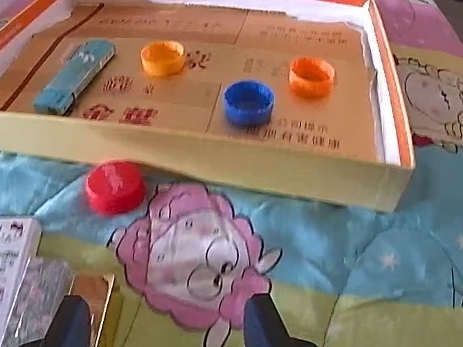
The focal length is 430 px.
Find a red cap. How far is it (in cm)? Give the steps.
Location: (114, 184)
Endpoints: (86, 194), (143, 180)
Size in pixels = √((143 - 86)² + (194 - 180)²) = 59 px
True size ≈ 3.0 cm
Distance from the camera = focal length · true size / size in pixels = 430 · 3.0 / 59 = 21.9 cm
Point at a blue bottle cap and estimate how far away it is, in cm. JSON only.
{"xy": [249, 100], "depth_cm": 26.2}
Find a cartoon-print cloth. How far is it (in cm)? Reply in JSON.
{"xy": [434, 300], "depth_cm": 16.6}
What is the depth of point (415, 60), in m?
0.303
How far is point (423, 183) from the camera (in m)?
0.212
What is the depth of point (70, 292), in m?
0.171
